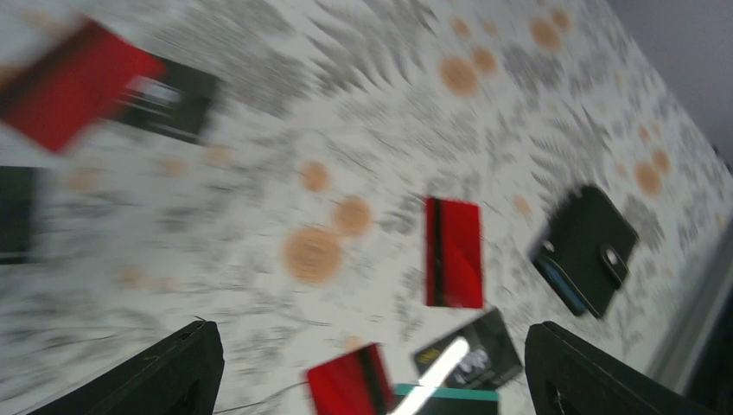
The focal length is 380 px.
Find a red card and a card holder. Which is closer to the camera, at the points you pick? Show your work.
Red card: at (454, 251), depth ≈ 29.3 cm
Card holder: at (588, 249), depth ≈ 32.4 cm
Compare the depths: 29.3 < 32.4
Closer: red card
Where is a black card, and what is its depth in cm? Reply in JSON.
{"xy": [471, 354], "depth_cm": 27.5}
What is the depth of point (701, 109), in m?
0.497
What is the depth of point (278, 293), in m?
0.237
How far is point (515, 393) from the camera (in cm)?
28.0
